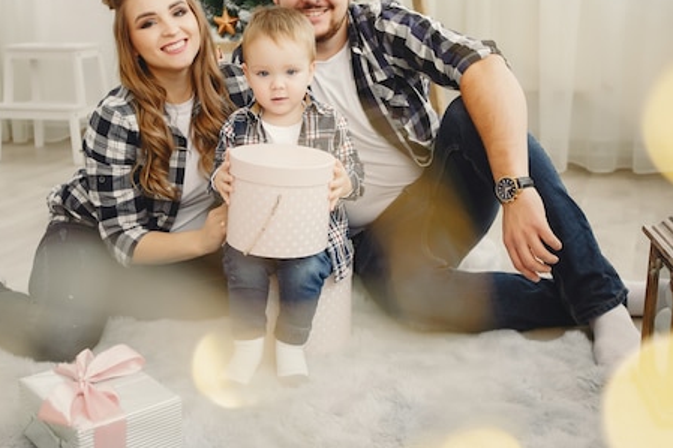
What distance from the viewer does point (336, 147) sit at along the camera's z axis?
4.74 feet

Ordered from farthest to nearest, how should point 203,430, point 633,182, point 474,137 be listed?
point 633,182
point 474,137
point 203,430

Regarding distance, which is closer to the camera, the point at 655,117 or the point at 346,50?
the point at 346,50

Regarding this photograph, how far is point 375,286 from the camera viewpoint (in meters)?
1.59

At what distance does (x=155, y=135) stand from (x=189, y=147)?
9cm

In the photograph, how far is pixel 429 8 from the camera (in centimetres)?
291

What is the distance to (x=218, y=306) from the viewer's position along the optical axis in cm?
160

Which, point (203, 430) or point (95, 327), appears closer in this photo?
point (203, 430)

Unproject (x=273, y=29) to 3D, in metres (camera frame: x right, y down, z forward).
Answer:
(-0.11, -0.33, 1.33)

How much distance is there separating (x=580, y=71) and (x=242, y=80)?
168 centimetres

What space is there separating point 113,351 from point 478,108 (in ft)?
2.40

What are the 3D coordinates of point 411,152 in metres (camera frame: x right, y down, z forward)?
(0.15, -0.14, 1.60)

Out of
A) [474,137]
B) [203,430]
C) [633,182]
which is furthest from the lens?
[633,182]

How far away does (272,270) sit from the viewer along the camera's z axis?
1373mm

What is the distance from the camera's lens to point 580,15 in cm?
282

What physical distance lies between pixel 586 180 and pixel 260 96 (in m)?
1.70

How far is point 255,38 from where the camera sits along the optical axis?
52.8 inches

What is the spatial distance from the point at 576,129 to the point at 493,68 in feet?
5.31

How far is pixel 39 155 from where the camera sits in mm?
3431

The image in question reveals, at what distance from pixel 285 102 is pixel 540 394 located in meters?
0.64

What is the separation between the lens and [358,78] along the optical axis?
1.55 metres

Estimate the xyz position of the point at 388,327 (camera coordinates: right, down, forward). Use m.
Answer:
(0.10, 0.20, 1.56)

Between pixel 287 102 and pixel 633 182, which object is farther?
pixel 633 182
